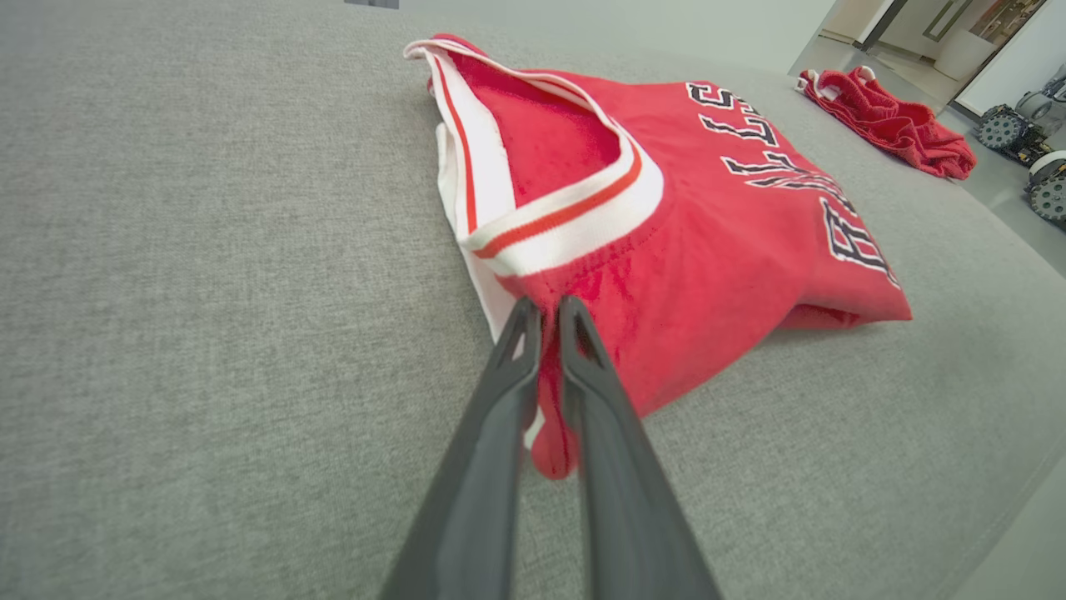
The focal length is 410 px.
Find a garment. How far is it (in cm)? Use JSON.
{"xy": [897, 126], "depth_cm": 39.1}
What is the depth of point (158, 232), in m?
0.127
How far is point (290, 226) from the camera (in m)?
0.142
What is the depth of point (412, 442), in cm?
11.5
